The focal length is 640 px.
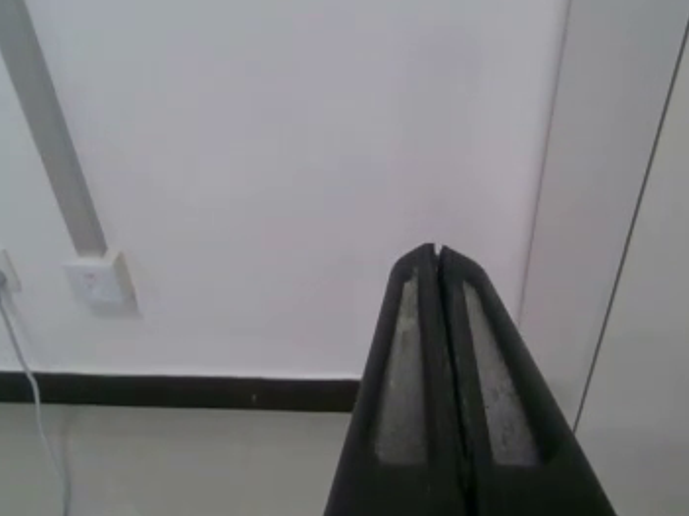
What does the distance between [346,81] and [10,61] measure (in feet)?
0.977

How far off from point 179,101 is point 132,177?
4.01 inches

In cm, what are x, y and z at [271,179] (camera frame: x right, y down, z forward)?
(-7.4, -7.8, 65.7)

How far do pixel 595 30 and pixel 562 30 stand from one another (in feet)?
0.314

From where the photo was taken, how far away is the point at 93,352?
2.652 ft

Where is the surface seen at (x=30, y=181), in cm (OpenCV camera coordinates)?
(-32.1, -7.7, 67.6)

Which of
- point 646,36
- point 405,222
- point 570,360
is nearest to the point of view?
point 646,36

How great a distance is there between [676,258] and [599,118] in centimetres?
11.6

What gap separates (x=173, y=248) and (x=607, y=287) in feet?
1.523

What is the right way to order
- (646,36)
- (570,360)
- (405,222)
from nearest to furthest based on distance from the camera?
(646,36)
(570,360)
(405,222)

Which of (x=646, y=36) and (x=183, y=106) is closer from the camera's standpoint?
(x=646, y=36)

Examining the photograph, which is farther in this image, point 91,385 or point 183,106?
point 91,385

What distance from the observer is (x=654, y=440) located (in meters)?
0.524

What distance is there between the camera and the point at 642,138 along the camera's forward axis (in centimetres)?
37.3

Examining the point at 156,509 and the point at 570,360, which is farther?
the point at 156,509

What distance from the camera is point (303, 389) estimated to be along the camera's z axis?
2.655ft

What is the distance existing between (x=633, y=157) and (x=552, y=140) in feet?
0.650

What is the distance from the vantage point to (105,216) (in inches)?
27.30

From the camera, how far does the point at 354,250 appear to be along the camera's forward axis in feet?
2.292

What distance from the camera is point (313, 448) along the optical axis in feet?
2.604

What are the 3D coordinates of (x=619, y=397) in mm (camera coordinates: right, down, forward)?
(218, 111, 489)

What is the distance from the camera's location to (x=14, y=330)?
0.798m

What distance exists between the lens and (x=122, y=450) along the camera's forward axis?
0.804 m
